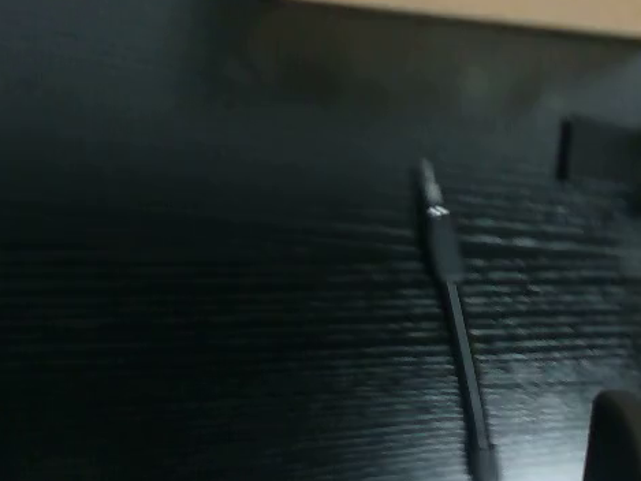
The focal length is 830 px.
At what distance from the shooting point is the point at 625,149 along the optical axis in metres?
0.356

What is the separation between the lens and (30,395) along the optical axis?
0.267 meters

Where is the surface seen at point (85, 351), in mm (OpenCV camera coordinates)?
(-77, 37, 274)

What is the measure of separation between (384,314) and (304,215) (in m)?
0.048

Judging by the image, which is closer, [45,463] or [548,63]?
[45,463]

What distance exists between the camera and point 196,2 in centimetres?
30.8

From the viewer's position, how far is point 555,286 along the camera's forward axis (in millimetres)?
335

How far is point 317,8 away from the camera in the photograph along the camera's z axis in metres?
0.321

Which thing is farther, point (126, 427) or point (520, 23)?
point (520, 23)

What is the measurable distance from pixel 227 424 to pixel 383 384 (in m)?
0.060

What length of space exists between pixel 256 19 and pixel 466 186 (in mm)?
102

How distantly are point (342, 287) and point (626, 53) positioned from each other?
0.169m

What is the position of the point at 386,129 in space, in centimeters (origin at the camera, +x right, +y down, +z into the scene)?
(2.5, -4.3, 32.4)

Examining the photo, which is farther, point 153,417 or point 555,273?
point 555,273

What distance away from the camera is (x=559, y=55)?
1.156 ft

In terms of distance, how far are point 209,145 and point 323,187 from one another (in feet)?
0.145

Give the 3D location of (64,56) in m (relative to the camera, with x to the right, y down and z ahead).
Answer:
(-0.086, -0.062, 0.290)

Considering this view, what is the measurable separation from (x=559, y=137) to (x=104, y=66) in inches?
7.18

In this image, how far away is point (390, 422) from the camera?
0.997 ft

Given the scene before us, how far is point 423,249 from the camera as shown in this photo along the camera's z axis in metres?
0.319

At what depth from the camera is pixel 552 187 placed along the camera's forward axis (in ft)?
1.120
